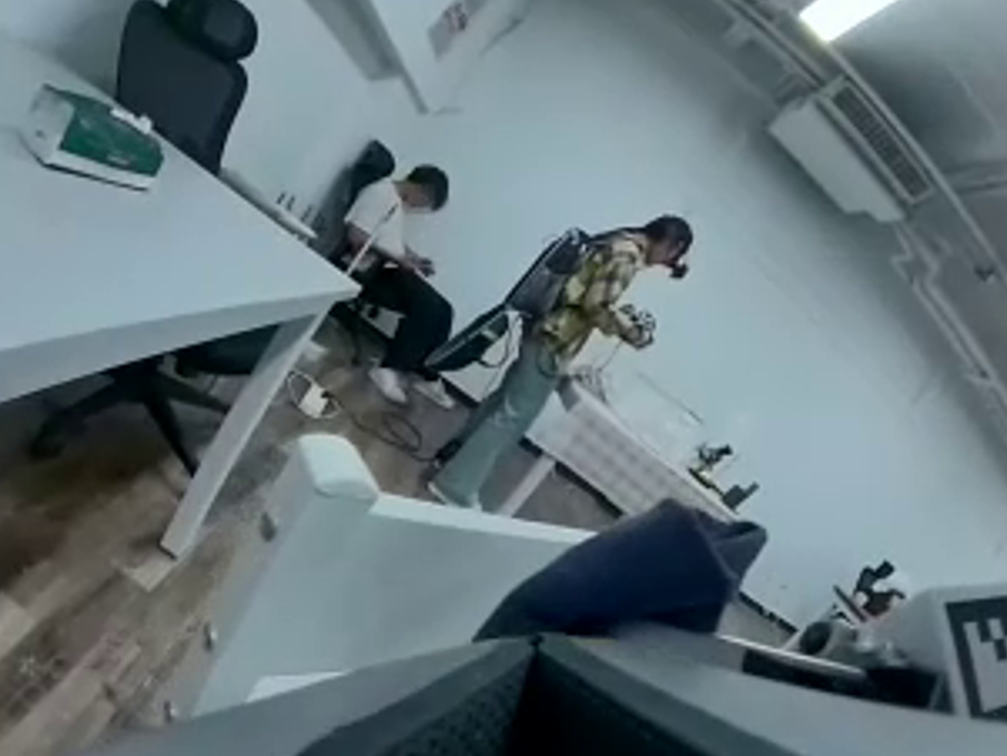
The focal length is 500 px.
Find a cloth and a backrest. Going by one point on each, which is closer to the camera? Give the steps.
Cloth: at (399, 289), depth ~ 259.4 cm
Backrest: at (192, 95), depth ~ 100.3 cm
Compare the depths: 100.3 < 259.4
Closer to the camera: backrest
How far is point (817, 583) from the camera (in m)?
3.845
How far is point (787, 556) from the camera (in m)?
3.764
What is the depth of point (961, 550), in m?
3.904
